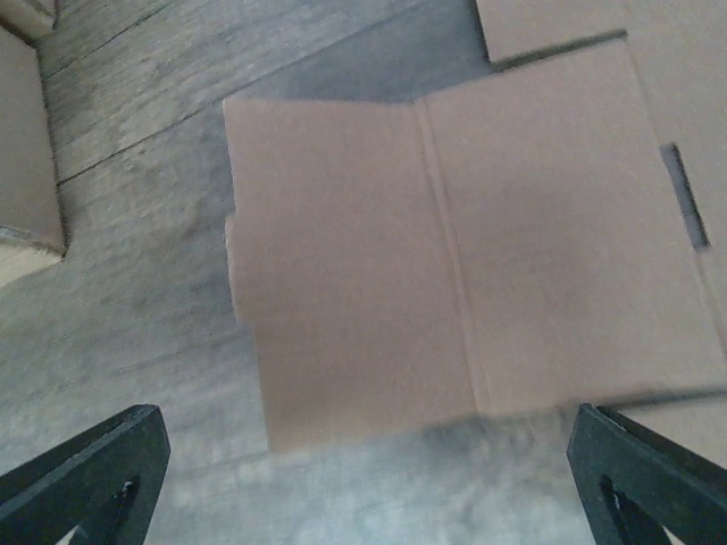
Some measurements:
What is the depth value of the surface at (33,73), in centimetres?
17.7
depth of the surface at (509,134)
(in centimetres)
13.4
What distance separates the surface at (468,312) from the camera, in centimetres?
13.0
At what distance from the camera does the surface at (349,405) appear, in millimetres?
122
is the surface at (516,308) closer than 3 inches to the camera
No.
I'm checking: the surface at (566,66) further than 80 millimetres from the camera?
Yes.
